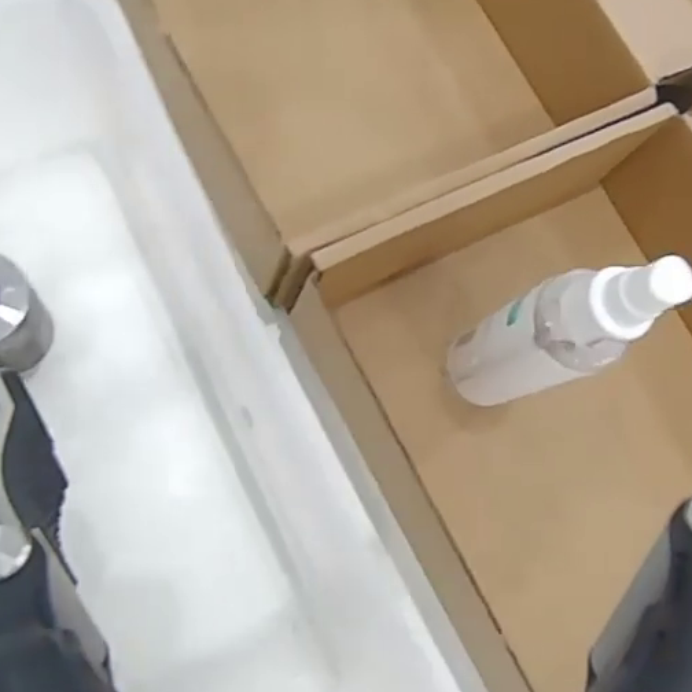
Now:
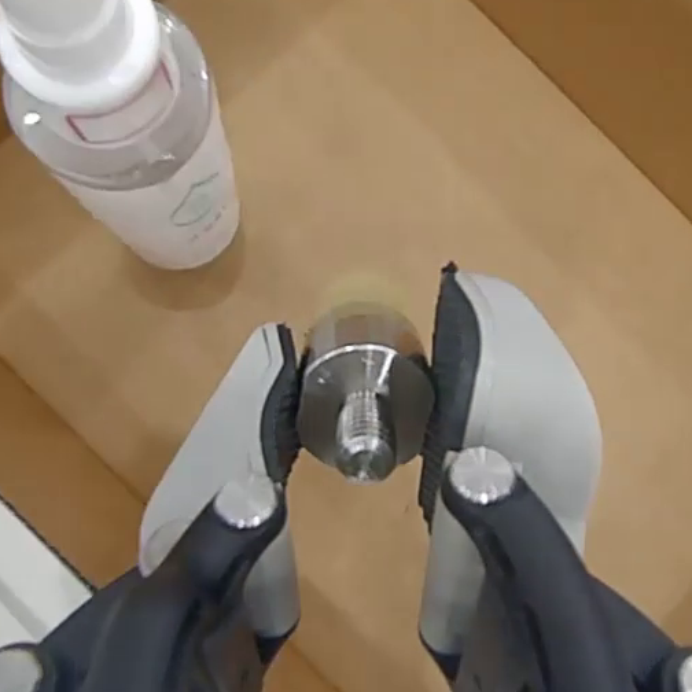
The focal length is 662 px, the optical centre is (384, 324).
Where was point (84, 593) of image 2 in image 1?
[353, 610]
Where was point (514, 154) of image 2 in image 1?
[673, 393]
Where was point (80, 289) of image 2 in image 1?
[407, 398]
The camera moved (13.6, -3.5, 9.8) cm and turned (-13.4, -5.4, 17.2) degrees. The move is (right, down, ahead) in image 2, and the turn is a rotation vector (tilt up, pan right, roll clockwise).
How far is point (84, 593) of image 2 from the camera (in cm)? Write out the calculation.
Match in image 1: (353, 610)
Lens distortion: small
Without the rotation = (353, 610) rotated by (13.4, 5.4, -17.2) degrees = (473, 431)
Shift in x = 473 - 84 = 389 px
Pixels from centre = 473 - 384 = 89 px
Depth = (focal length × move right - pixels from centre × move ahead) / shift = (662 × 13.6 - 89 × 9.8) / 389 = (9003.2 - 872.2) / 389 = 8131 / 389 = 20.9 cm
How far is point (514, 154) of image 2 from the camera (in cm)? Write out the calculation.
Match in image 1: (673, 393)
Lens distortion: small
Without the rotation = (673, 393) rotated by (13.4, 5.4, -17.2) degrees = (741, 134)
Shift in x = 741 - 514 = 227 px
Pixels from centre = 741 - 384 = 357 px
Depth = (focal length × move right - pixels from centre × move ahead) / shift = (662 × 13.6 - 357 × 9.8) / 227 = (9003.2 - 3498.6) / 227 = 5504.6 / 227 = 24.2 cm
